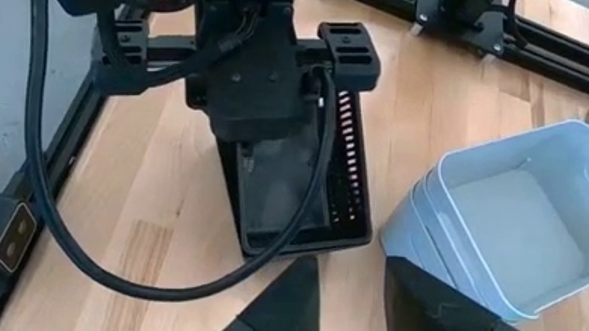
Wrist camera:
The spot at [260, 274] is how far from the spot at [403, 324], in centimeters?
34.1 cm
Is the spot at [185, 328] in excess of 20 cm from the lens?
yes
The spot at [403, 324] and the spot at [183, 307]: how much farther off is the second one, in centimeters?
29.9 cm
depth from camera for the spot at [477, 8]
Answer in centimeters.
61.5 cm
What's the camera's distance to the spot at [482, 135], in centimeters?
58.4 cm
